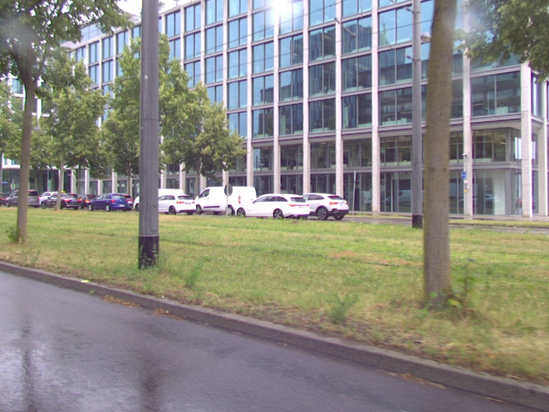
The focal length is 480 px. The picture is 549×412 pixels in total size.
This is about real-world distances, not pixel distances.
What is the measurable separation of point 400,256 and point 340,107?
37.6 metres

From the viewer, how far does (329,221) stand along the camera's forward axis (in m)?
19.3

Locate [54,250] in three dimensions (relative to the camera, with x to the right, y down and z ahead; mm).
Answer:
(-4365, 854, 9477)

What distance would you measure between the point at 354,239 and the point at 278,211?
1417 centimetres

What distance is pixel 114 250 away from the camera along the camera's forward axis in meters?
10.0

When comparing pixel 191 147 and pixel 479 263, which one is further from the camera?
pixel 191 147

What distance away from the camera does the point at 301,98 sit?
48.1 metres

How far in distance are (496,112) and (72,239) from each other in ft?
111

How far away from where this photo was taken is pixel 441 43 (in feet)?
15.6

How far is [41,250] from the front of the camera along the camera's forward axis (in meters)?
9.29

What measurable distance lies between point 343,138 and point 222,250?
3721 centimetres

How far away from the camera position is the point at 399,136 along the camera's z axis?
45.2m

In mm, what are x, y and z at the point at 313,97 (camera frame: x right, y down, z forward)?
(3747, -10310, 47165)

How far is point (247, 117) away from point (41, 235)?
40.1 meters

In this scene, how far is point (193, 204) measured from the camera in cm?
3304

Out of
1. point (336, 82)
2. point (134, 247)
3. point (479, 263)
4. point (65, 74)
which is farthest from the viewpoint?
point (336, 82)

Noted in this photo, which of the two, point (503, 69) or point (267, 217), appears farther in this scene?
point (503, 69)

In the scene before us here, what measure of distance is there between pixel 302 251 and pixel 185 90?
18.5 meters

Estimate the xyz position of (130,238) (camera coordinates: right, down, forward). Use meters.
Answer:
(-3.87, 0.83, 12.85)

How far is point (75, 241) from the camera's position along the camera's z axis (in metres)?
12.2

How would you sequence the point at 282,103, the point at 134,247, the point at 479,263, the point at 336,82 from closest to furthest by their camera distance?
the point at 479,263
the point at 134,247
the point at 336,82
the point at 282,103

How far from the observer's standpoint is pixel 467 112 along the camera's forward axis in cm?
3813
